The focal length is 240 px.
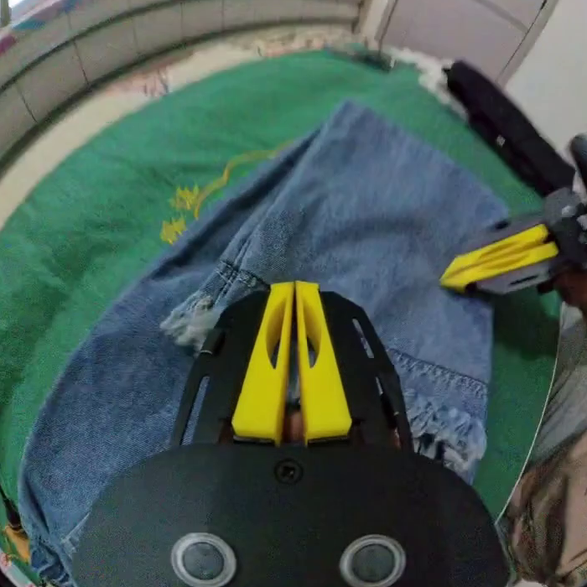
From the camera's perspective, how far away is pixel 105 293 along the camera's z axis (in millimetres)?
139

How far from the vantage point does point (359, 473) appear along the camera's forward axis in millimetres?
45

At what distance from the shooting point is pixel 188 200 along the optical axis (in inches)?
7.06

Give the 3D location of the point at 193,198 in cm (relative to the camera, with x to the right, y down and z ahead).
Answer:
(-8.5, -8.1, 18.1)

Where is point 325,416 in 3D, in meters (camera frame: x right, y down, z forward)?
(0.010, 0.037, 0.065)

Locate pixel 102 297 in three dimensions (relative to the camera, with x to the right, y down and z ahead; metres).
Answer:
(-0.138, 0.003, 0.138)

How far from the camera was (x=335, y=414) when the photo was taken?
66 mm

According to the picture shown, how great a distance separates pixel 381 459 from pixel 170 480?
5.2 cm

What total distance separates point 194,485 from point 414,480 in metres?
0.05

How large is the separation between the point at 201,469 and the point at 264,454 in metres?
0.02

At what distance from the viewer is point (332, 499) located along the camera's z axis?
41 millimetres

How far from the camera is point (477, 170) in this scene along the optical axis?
0.992ft

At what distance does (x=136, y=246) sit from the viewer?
0.16 metres

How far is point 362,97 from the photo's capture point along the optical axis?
0.30m

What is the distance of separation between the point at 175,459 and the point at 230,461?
0.01m

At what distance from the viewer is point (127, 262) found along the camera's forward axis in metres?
0.15
